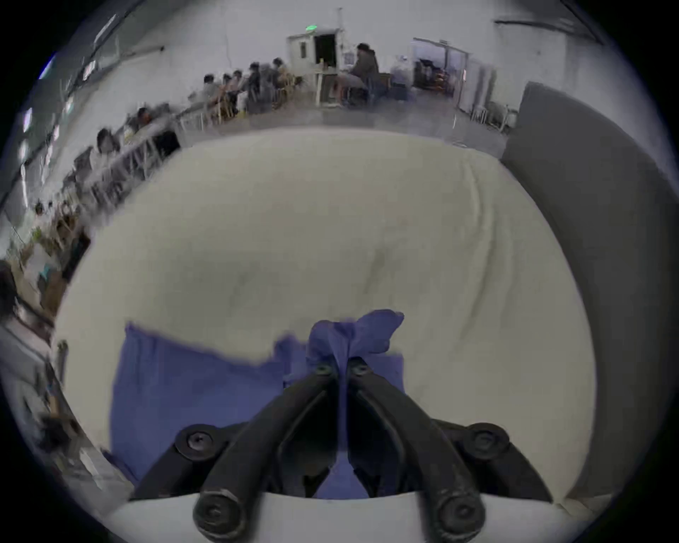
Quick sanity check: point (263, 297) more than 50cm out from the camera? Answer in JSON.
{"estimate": false}

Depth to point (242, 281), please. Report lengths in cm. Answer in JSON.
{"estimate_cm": 34.4}

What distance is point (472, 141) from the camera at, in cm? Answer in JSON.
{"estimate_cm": 238.6}

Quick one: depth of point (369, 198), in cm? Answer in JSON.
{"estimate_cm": 47.6}

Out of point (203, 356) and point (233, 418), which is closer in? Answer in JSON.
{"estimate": "point (233, 418)"}

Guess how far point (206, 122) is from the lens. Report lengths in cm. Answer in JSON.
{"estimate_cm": 316.7}

